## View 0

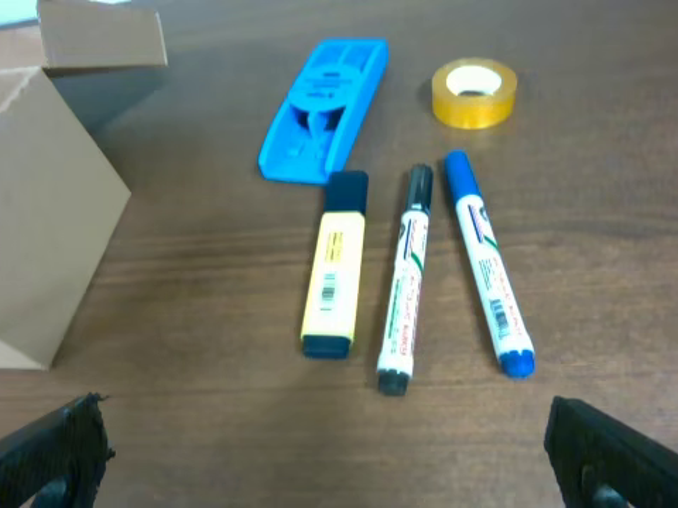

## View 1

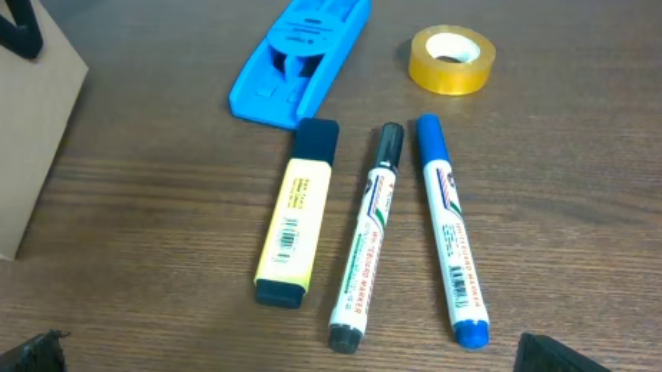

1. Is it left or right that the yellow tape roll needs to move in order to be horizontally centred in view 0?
left
